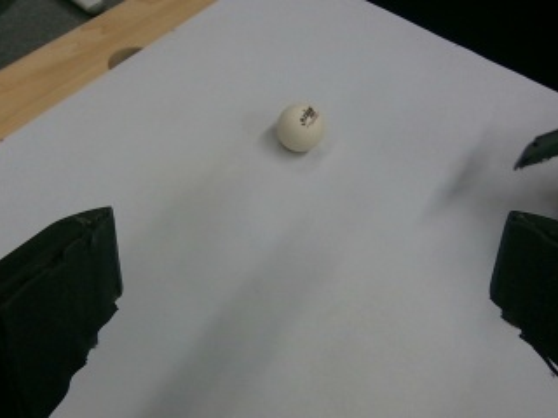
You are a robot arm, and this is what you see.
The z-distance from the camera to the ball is 11.8 inches.
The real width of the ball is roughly 1.5 inches.
